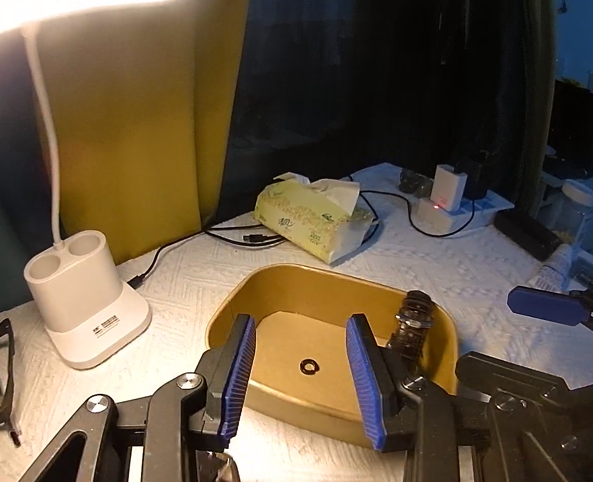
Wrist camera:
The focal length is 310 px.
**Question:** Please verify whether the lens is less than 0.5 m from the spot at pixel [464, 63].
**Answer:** No.

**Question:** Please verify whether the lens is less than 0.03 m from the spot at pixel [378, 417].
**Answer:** No.

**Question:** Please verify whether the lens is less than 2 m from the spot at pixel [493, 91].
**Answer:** Yes.

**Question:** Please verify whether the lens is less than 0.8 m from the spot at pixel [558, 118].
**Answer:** No.

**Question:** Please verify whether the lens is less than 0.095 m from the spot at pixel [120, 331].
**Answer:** No.

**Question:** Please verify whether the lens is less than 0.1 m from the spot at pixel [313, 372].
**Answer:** No.

